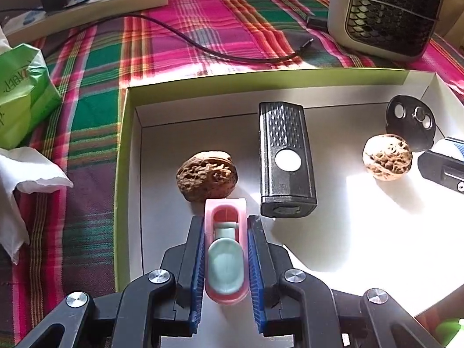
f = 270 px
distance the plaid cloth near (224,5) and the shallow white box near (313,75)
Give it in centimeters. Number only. 19.9
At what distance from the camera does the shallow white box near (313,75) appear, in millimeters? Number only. 159
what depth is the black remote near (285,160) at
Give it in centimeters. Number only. 13.0
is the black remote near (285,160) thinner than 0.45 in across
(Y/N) N
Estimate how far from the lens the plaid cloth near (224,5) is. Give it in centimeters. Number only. 29.6
